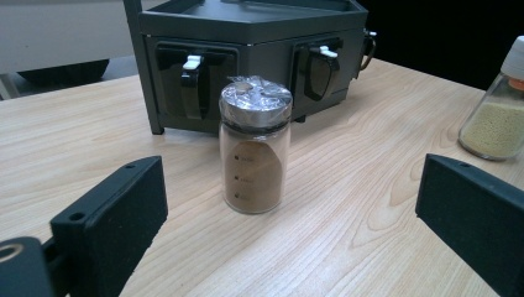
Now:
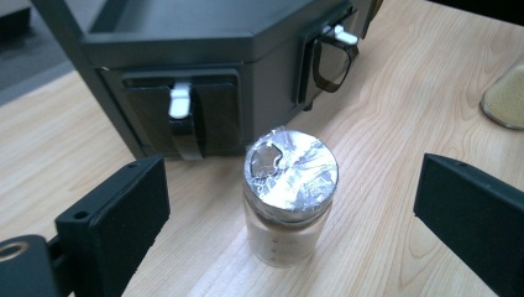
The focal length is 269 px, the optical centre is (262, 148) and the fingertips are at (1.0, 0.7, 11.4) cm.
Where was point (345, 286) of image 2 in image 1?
[298, 237]
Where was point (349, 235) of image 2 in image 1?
[312, 204]
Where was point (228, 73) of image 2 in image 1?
[231, 49]
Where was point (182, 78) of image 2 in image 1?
[198, 49]
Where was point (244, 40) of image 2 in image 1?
[243, 25]
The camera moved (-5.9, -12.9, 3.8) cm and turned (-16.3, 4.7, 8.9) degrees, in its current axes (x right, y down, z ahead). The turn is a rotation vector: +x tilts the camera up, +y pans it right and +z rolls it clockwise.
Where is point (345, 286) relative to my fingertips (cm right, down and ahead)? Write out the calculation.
Match in image 1: (298, 237)
Lens distortion: small
With the camera's turn undone = (298, 237) rotated by (16.3, -4.7, -8.9) degrees = (281, 153)
Parallax in y = 153 - 286 = -133 px
Pixels from centre = 153 - 148 = 5 px
Depth = (focal length * move down - pixels from centre * move ahead) / parallax = (269 * (-12.9) - 5 * 3.8) / (-133) = (-3470.1 - 19) / (-133) = -3489.1 / (-133) = 26.2 cm
Right of the camera = (x - centre x) * depth / focal length = (345 - 262) * 26.2 / 269 = 8.1 cm
Down from the camera = (y - centre y) * depth / focal length = (286 - 148) * 26.2 / 269 = 13.4 cm
Offset = (right, down, depth) - fingertips = (8.1, 13.4, 26.2) - (1.0, 0.7, 11.4) = (7.1, 12.7, 14.8) cm
Would the fingertips close on that exact spot? no
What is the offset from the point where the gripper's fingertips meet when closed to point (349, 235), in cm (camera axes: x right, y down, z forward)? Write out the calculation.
Match in image 1: (312, 204)
Lens distortion: small
With the camera's turn undone = (312, 204) rotated by (16.3, -4.7, -8.9) degrees = (291, 120)
Parallax in y = 120 - 235 = -115 px
Pixels from centre = 120 - 148 = -28 px
Depth = (focal length * move down - pixels from centre * move ahead) / parallax = (269 * (-12.9) - (-28) * 3.8) / (-115) = (-3470.1 - (-106.4)) / (-115) = -3363.7 / (-115) = 29.2 cm
Right of the camera = (x - centre x) * depth / focal length = (349 - 262) * 29.2 / 269 = 9.4 cm
Down from the camera = (y - centre y) * depth / focal length = (235 - 148) * 29.2 / 269 = 9.4 cm
Offset = (right, down, depth) - fingertips = (9.4, 9.4, 29.2) - (1.0, 0.7, 11.4) = (8.4, 8.7, 17.8) cm
Would the fingertips close on that exact spot? no
